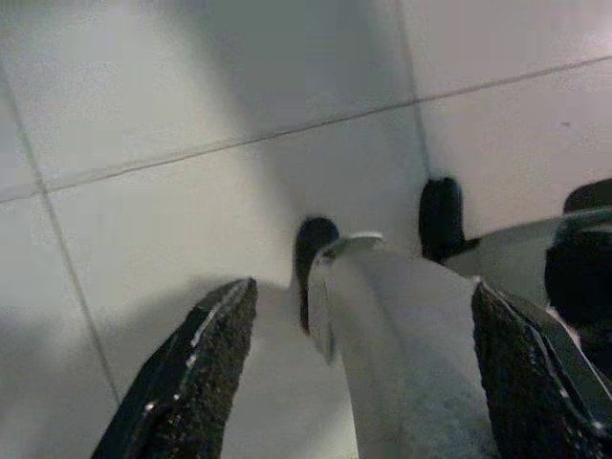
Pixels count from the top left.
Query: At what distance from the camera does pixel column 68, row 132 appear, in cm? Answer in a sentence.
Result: Pixel column 68, row 132 sits 53.3 centimeters from the camera.
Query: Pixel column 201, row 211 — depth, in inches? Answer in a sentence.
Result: From the lens, pixel column 201, row 211 is about 22.0 inches away.
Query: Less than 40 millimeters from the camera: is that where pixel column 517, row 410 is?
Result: Nope
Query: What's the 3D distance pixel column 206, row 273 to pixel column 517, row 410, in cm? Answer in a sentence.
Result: Between pixel column 206, row 273 and pixel column 517, row 410, the distance is 51.9 centimeters.
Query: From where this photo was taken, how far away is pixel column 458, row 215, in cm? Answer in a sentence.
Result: The camera is separated from pixel column 458, row 215 by 61.8 centimeters.
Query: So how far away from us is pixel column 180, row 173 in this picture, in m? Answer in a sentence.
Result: Seen from the camera, pixel column 180, row 173 lies at a depth of 0.551 meters.
